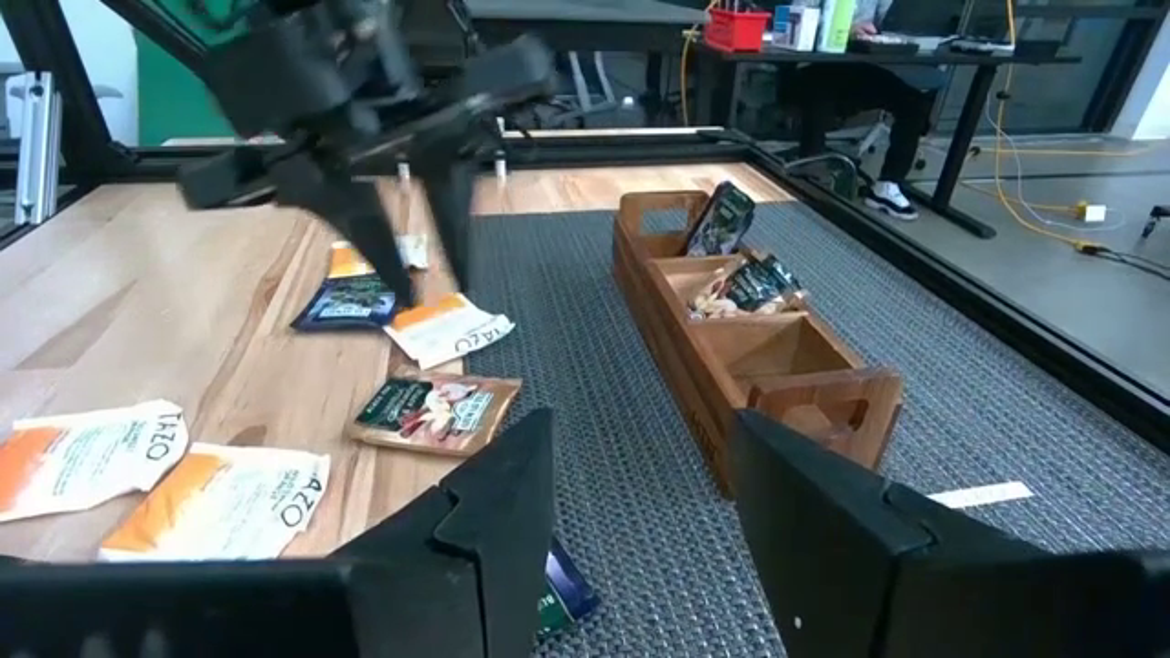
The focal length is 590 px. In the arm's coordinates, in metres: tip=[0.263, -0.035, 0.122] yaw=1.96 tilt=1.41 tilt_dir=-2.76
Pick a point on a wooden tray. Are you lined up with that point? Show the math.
Wooden tray: at (770, 364)
Going straight down, the gripper lands: below the image
Offset right in the image ≈ 0.093 m
Offset up in the image ≈ 0.201 m
Image right, in the arm's axes = (cos(yaw), sin(yaw)) = (cos(1.96), sin(1.96)) = (-0.379, 0.925)
Image up, in the arm's axes = (-sin(yaw), cos(yaw)) = (-0.925, -0.379)
Move = offset right · image right + offset up · image up = 0.093 · (-0.379, 0.925) + 0.201 · (-0.925, -0.379) = (-0.221, 0.010) m
New position = tip + move = (0.263, -0.035) + (-0.221, 0.010) = (0.042, -0.025) m
Distance to move = √((-0.221)² + 0.010²) = 0.221 m
Lined up (within 0.02 m)? 0.221 ≥ 0.02, so no
